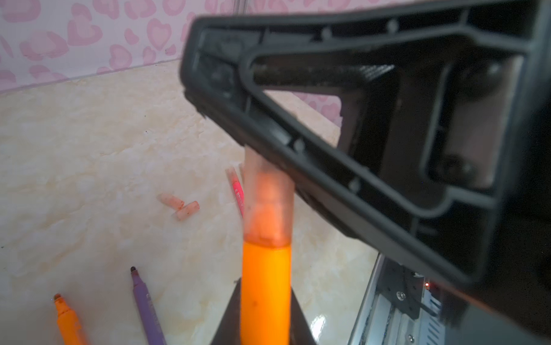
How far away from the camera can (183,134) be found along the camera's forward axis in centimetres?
42.9

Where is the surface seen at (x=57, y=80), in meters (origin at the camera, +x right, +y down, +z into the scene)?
(-0.492, -0.193, 0.423)

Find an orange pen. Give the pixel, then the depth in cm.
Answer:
(266, 267), 6.4 cm

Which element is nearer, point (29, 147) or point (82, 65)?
point (29, 147)

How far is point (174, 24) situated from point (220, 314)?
0.685 metres

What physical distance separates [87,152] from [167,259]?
0.235m

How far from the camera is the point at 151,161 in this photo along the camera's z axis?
36.7 cm

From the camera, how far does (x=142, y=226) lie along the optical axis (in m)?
0.296

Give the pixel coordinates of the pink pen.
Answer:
(239, 195)

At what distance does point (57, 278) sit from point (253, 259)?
322 millimetres

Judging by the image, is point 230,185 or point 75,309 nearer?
point 75,309

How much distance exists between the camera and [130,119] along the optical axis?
40.8cm

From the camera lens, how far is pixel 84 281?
0.777ft

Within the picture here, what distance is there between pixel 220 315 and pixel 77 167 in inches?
12.47

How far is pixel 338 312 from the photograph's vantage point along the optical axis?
1.054 feet

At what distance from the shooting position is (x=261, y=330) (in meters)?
0.063

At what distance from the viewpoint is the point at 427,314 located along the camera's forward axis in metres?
0.367

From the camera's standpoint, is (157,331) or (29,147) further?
(29,147)

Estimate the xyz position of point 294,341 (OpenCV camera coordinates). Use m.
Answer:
(0.006, 0.048, 0.063)
